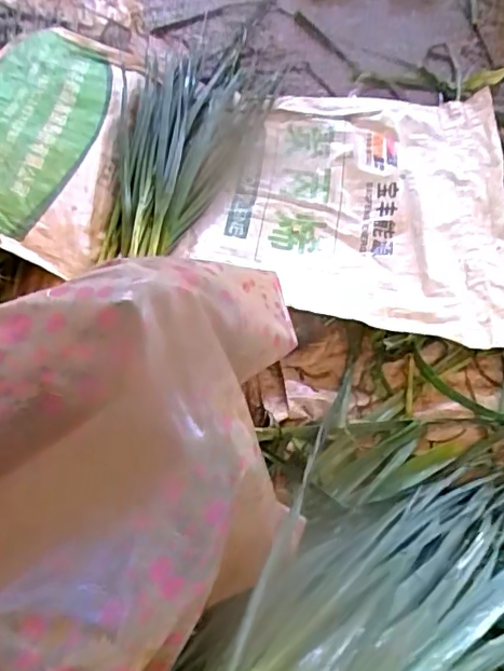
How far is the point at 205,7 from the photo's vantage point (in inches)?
53.68

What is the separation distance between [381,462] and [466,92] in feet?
2.55

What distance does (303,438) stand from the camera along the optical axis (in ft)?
2.46

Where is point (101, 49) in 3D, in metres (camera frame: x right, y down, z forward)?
(-0.280, -0.533, 1.107)

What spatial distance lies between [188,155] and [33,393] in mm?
734

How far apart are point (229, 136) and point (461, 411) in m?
0.61

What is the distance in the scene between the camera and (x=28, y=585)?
1.053 ft

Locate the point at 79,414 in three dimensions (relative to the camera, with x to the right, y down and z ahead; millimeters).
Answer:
(-103, 47, 353)

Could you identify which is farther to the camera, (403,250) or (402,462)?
(403,250)

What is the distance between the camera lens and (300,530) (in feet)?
2.20

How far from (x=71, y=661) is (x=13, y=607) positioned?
0.140ft

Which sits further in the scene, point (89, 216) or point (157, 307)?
point (89, 216)

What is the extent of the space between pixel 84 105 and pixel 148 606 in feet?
2.76

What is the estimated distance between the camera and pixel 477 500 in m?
0.71

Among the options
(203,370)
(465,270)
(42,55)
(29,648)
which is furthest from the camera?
(42,55)

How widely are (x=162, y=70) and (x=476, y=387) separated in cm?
76.7

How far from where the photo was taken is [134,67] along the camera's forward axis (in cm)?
107.7

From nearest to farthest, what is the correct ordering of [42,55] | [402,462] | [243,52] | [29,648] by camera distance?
[29,648] < [402,462] < [42,55] < [243,52]

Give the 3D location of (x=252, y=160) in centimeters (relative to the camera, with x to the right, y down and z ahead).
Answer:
(-0.1, -29.4, 101.1)

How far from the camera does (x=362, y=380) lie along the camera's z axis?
817mm

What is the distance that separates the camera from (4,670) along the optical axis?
12.33 inches

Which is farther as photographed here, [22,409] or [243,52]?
[243,52]

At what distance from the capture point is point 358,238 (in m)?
0.95
